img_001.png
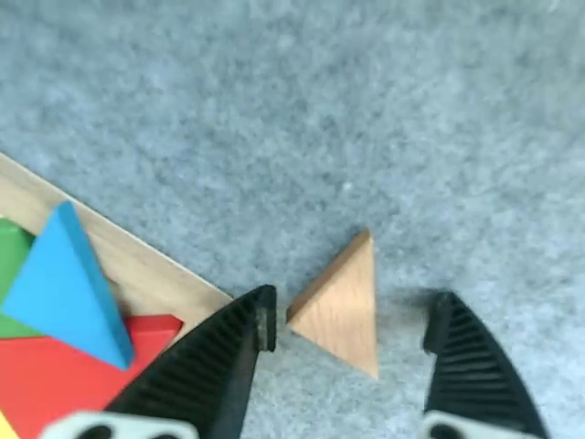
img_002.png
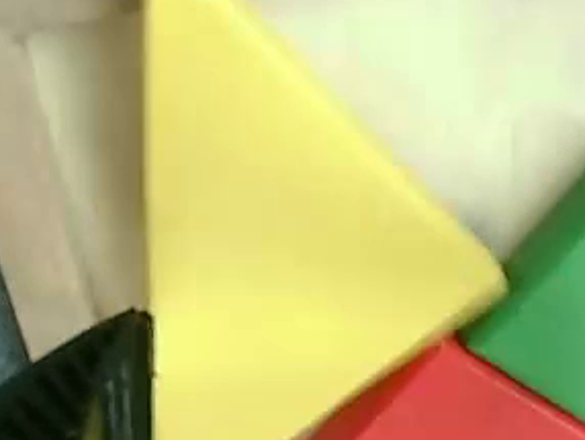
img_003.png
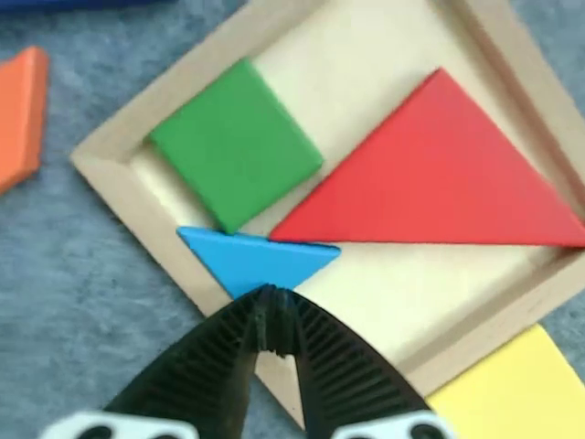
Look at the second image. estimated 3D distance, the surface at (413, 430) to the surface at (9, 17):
8 centimeters
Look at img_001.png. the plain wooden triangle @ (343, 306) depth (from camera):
11 centimeters
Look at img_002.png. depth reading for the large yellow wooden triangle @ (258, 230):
12 centimeters
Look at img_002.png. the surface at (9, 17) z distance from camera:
11 centimeters
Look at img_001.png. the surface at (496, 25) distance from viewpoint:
9 centimeters
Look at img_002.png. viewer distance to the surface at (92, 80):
12 centimeters
